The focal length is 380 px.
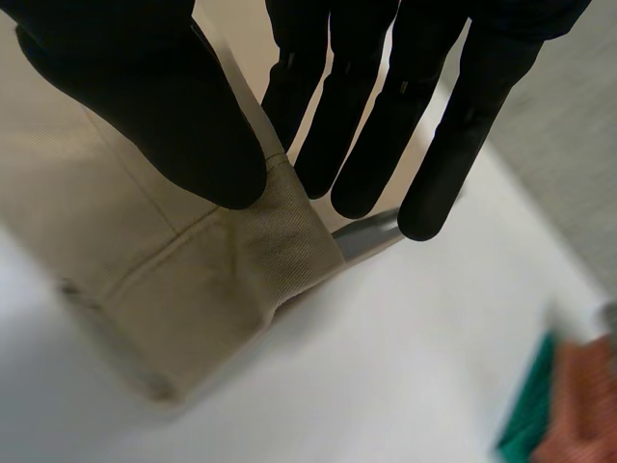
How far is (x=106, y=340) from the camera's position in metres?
0.15

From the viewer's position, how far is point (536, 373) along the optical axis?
0.992 feet

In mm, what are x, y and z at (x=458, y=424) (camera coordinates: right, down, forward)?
(95, 121, 232)

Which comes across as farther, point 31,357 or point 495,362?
point 495,362

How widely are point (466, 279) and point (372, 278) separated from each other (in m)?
0.12

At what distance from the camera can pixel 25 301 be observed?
142 mm

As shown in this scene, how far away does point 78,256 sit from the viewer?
0.514 ft

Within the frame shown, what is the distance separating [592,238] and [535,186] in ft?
0.34

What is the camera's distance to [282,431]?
170mm

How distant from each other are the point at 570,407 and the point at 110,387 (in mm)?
255

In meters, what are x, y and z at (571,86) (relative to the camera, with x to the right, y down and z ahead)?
(0.362, -0.193, 0.511)

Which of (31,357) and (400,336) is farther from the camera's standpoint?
(400,336)

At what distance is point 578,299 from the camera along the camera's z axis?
1.540 ft

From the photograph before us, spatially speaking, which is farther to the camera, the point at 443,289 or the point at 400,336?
the point at 443,289

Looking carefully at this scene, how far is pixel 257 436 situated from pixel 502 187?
488 mm

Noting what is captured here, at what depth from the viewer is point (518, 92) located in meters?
0.55

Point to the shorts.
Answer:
[184, 280]

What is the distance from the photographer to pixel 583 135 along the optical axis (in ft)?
1.69
